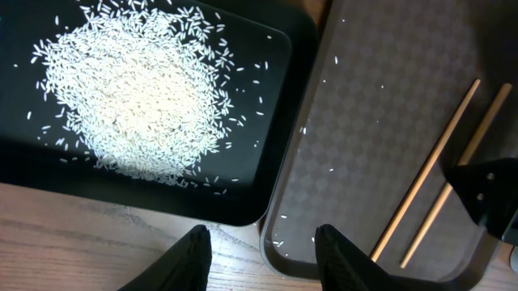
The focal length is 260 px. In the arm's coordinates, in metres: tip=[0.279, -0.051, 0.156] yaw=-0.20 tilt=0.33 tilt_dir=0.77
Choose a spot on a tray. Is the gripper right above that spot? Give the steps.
Tray: pixel (260, 19)
Where the gripper would land: (227, 150)
Offset right in the picture ≈ 0.029 m
Offset up in the picture ≈ 0.117 m
Picture right, in the arm's axes = (cos(yaw), sin(yaw)) = (cos(-0.20), sin(-0.20)) = (0.980, -0.199)
Picture up, in the arm's axes = (-sin(yaw), cos(yaw)) = (0.199, 0.980)
Move = offset right × picture right + offset up × picture up = 0.029 × (0.980, -0.199) + 0.117 × (0.199, 0.980) = (0.052, 0.109) m
Target = tip + move = (0.279, -0.051) + (0.052, 0.109) = (0.331, 0.058) m
Length of the move = √(0.052² + 0.109²) = 0.121 m
Lined up (within 0.02 m)? 0.121 ≥ 0.02, so no
